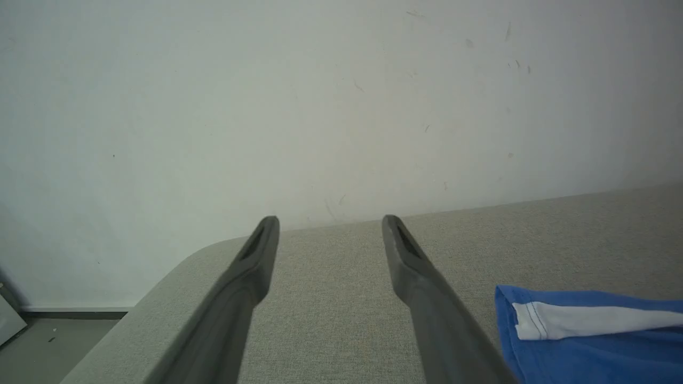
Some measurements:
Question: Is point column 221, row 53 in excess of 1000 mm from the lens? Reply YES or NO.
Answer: NO.

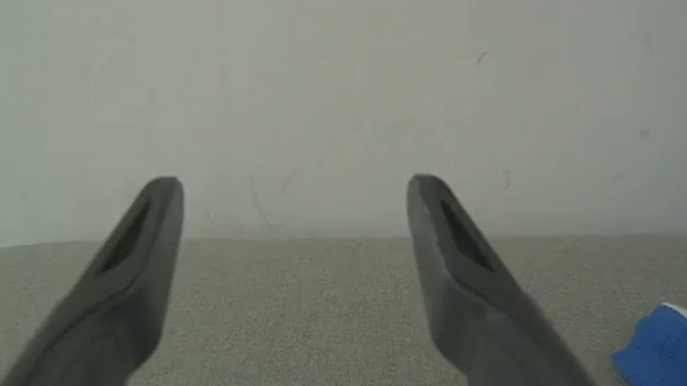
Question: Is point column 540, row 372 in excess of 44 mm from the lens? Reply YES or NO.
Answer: YES.

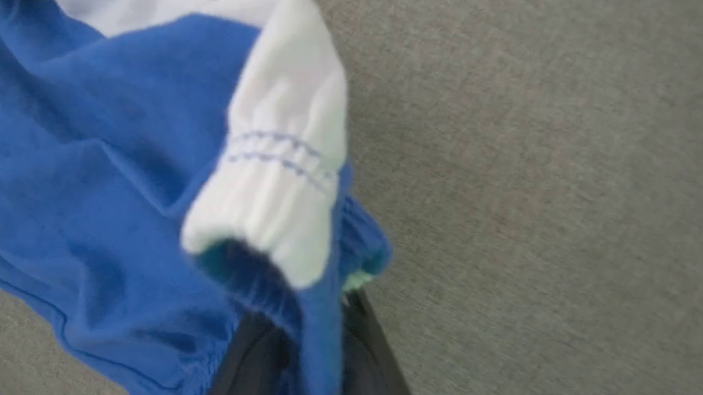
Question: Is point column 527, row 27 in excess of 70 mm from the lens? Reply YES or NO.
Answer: YES.

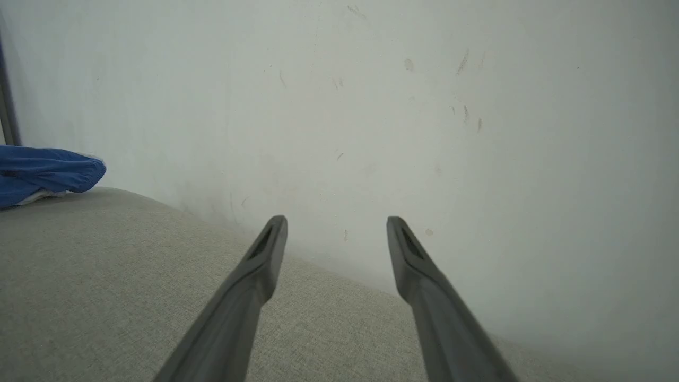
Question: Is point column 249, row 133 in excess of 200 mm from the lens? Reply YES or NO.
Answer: YES.

